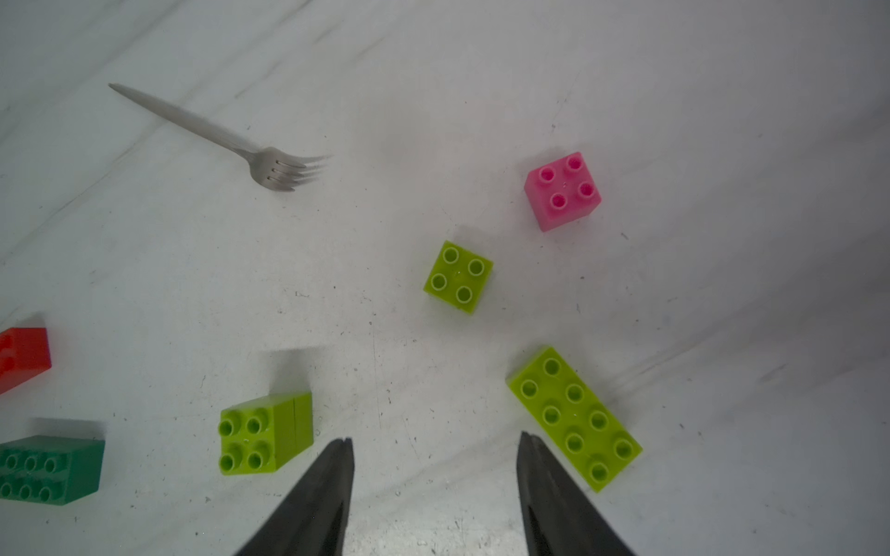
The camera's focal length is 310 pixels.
Laterally, the small lime brick at (264, 429) lies away from the gripper tips by 3.5 in to the left.
Only counting the approach direction, the silver fork is forward of the fingertip plane by 7.0 in.
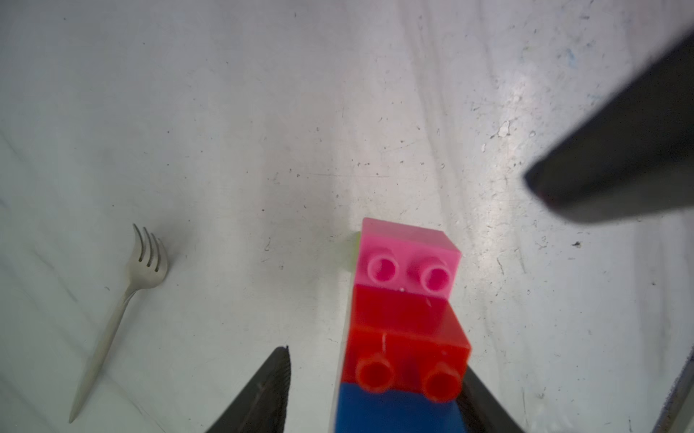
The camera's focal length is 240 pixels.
Laterally, the metal fork lies away from the gripper tips by 5.8 in to the left.
Only counting the approach direction, the metal fork is forward of the fingertip plane by 3.0 in.
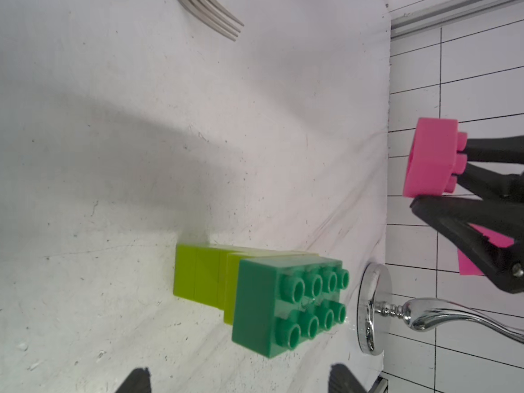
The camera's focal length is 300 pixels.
Laterally, the dark green lego brick lies away from the gripper tips by 0.8 in to the right.
Only counting the approach direction, the dark green lego brick is forward of the fingertip plane by 1.2 in.
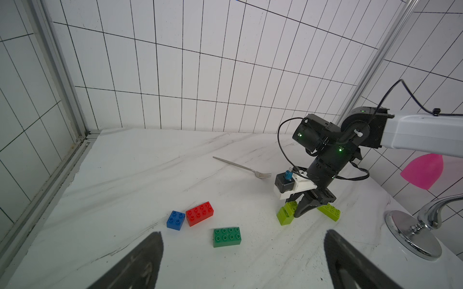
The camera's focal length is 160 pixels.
Laterally, the small lime brick at (285, 215) lies away from the gripper tips by 4.8 in to the right.
Only counting the approach direction, the dark green brick at (227, 236) is forward of the fingertip plane by 7.1 in.
